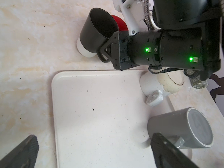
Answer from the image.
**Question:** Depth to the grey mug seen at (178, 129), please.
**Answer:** 0.269 metres

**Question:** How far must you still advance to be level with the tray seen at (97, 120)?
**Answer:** 0.157 metres

